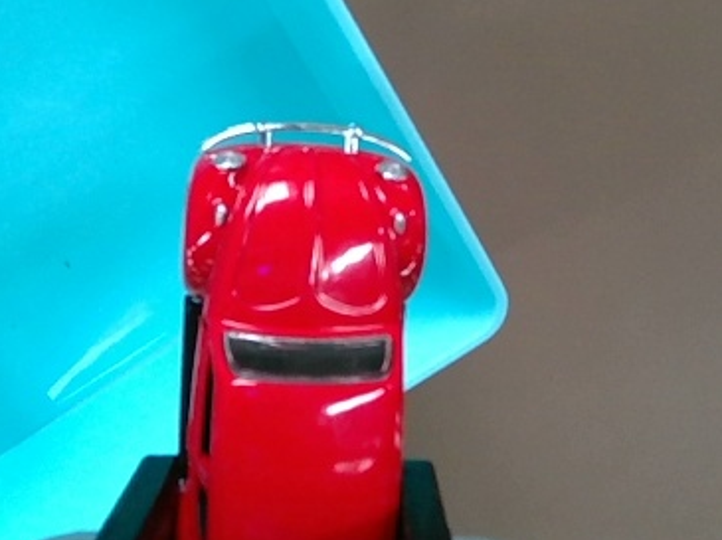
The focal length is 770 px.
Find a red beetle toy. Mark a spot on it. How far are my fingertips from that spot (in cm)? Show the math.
Where the fingertips would meet: at (290, 501), depth ≈ 16.4 cm
Red beetle toy: at (299, 398), depth ≈ 12.7 cm
Ahead = object depth - fingertip depth = 12.7 - 16.4 = -3.7 cm
Right of the fingertips ≈ 0.4 cm
Down from the fingertips ≈ -3.1 cm
Straight-line distance = √(ahead² + right² + down²) = √((-3.7)² + 0.4² + (-3.1)²) = 4.8 cm
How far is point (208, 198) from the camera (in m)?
0.137
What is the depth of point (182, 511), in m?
0.134
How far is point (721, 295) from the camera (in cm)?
41.1
